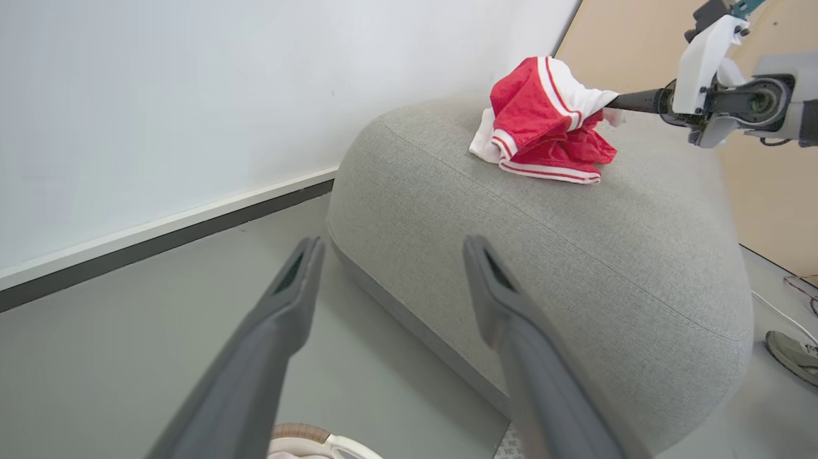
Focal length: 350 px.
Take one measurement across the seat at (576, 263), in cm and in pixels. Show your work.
Actual size: about 54.4 cm
Edge pixels: (331, 193), (753, 315)
Apparent size = sqrt((753 - 331)^2 + (315 - 193)^2) = 439 px
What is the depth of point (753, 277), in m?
1.07
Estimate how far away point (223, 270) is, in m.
0.61
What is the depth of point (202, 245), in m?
0.64
